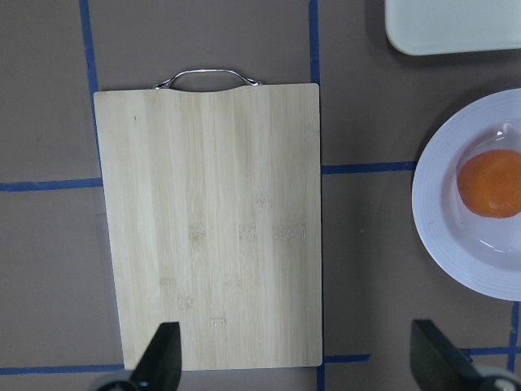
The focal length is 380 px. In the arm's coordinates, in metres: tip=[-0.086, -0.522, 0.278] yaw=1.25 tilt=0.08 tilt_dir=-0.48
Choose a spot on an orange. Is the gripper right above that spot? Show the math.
Orange: pixel (489, 178)
Where the gripper would land: (276, 204)
Offset right in the picture ≈ 0.215 m
Offset up in the picture ≈ 0.034 m
Picture right, in the arm's axes = (cos(yaw), sin(yaw)) = (cos(1.25), sin(1.25)) = (0.315, 0.949)
Picture up, in the arm's axes = (-sin(yaw), cos(yaw)) = (-0.949, 0.315)
Move = offset right × picture right + offset up × picture up = 0.215 × (0.315, 0.949) + 0.034 × (-0.949, 0.315) = (0.035, 0.215) m
New position = tip + move = (-0.086, -0.522) + (0.035, 0.215) = (-0.051, -0.307) m
Distance to move = √(0.035² + 0.215²) = 0.218 m
Lined up (within 0.02 m)? 0.218 ≥ 0.02, so no
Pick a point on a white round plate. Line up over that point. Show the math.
White round plate: pixel (475, 248)
Where the gripper would land: (276, 204)
Offset right in the picture ≈ 0.228 m
Offset up in the picture ≈ -0.053 m
Picture right, in the arm's axes = (cos(yaw), sin(yaw)) = (cos(1.25), sin(1.25)) = (0.315, 0.949)
Picture up, in the arm's axes = (-sin(yaw), cos(yaw)) = (-0.949, 0.315)
Move = offset right × picture right + offset up × picture up = 0.228 × (0.315, 0.949) + (-0.053) × (-0.949, 0.315) = (0.122, 0.200) m
New position = tip + move = (-0.086, -0.522) + (0.122, 0.200) = (0.036, -0.322) m
Distance to move = √(0.122² + 0.200²) = 0.234 m
Lined up to begin with (within 0.02 m)? 0.234 ≥ 0.02, so no
